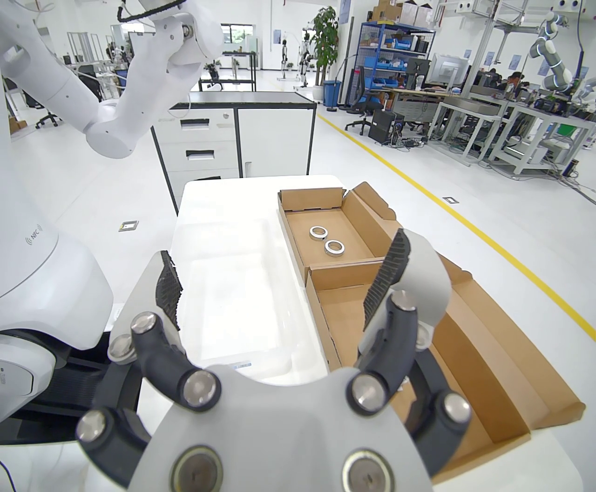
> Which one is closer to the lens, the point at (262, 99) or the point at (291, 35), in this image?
The point at (262, 99)
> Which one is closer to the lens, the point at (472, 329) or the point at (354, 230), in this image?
The point at (472, 329)
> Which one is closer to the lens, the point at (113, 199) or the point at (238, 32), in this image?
The point at (113, 199)
